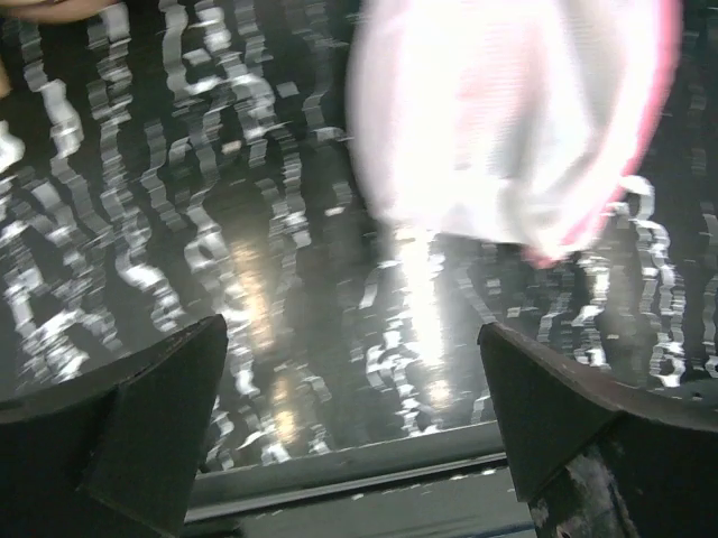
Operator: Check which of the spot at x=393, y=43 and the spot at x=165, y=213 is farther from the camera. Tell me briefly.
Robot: The spot at x=165, y=213, by depth.
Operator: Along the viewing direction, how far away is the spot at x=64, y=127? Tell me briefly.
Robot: Estimated at 0.323 m.
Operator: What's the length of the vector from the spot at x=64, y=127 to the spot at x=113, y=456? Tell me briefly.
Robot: They're about 0.331 m apart.
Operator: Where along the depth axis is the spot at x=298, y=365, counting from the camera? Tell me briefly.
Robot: Roughly 0.355 m from the viewpoint.
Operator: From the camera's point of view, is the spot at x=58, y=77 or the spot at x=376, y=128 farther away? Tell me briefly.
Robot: The spot at x=58, y=77, it's more distant.
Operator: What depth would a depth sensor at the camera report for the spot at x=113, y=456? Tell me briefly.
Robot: Somewhere near 0.082 m.
